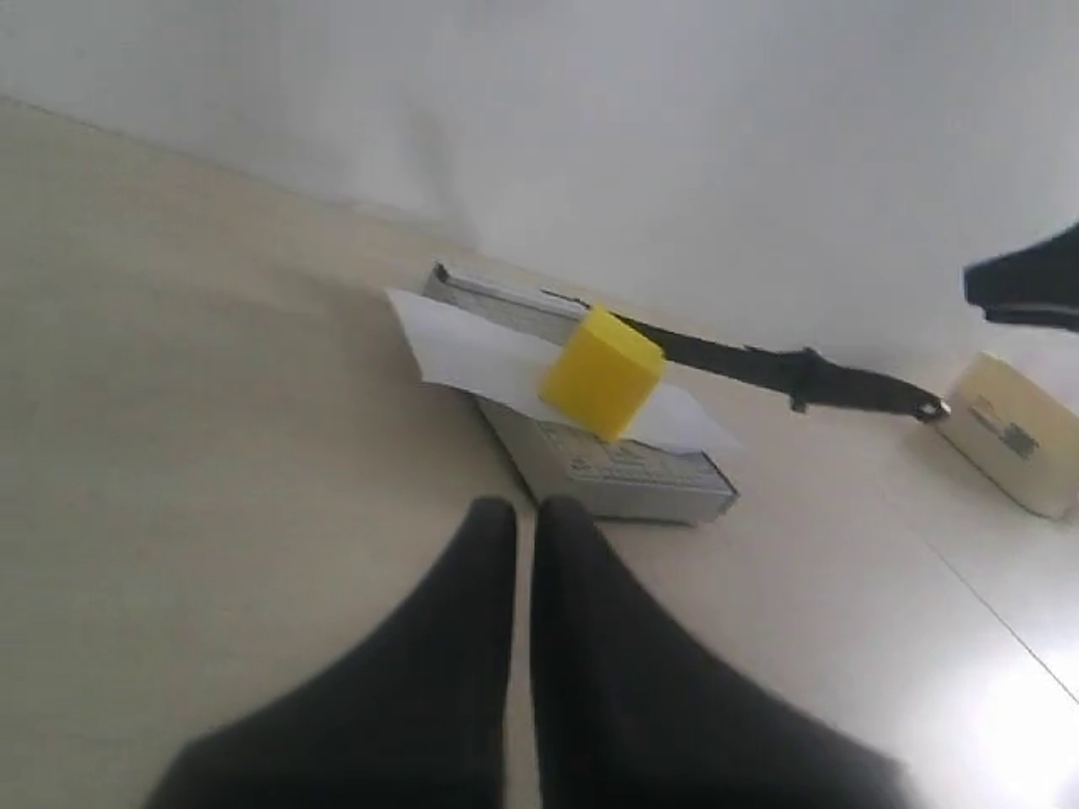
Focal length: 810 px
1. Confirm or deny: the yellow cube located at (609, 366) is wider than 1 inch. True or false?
true
